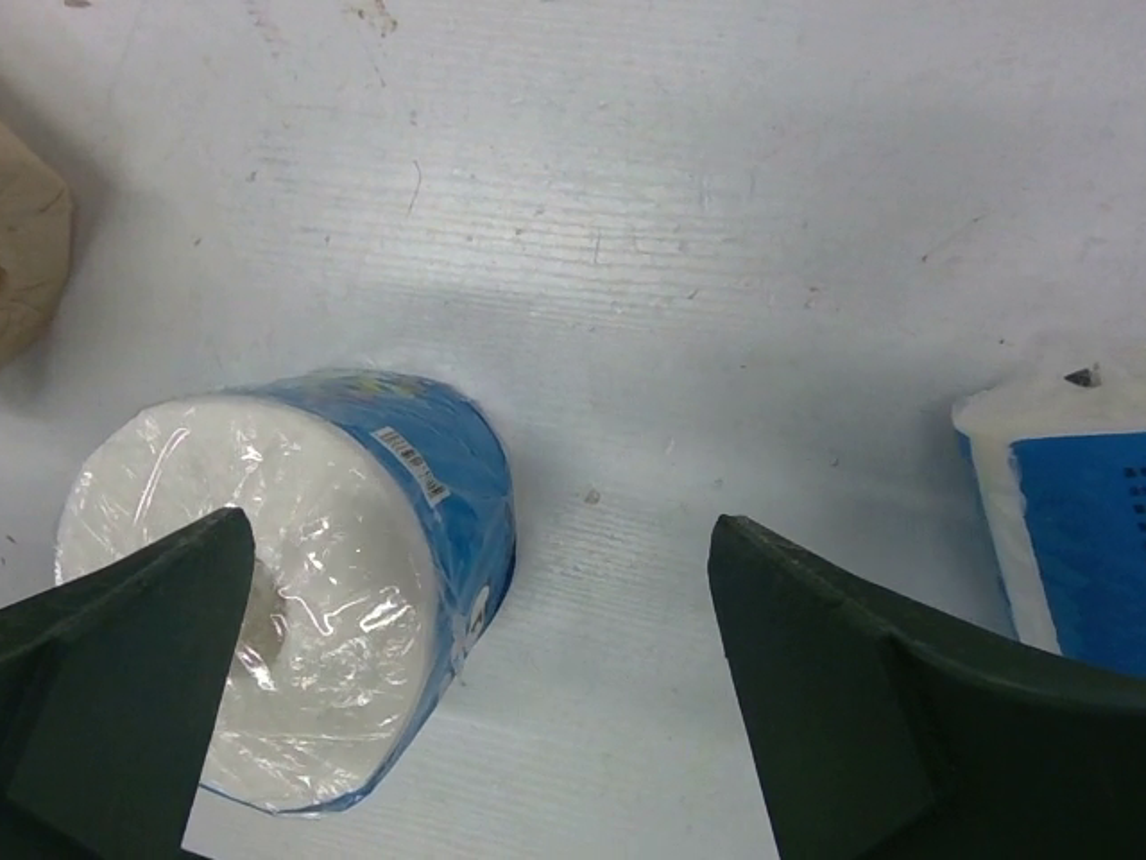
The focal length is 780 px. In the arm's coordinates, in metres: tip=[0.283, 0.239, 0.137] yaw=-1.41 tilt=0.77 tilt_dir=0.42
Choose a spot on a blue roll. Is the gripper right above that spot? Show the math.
Blue roll: at (316, 574)
Where the gripper would land: (575, 433)
Offset right in the picture ~ -0.048 m
Offset up in the picture ~ -0.022 m
Picture right, in the arm's axes = (cos(yaw), sin(yaw)) = (cos(-1.41), sin(-1.41)) = (0.160, -0.987)
Picture up, in the arm's axes = (-sin(yaw), cos(yaw)) = (0.987, 0.160)
Move = offset right * picture right + offset up * picture up = -0.048 * (0.160, -0.987) + (-0.022) * (0.987, 0.160) = (-0.029, 0.044) m
Target = tip + move = (0.283, 0.239) + (-0.029, 0.044) = (0.254, 0.283) m
Distance to move = sqrt((-0.029)**2 + 0.044**2) = 0.053 m
Lined up (within 0.02 m)? 0.053 >= 0.02, so no
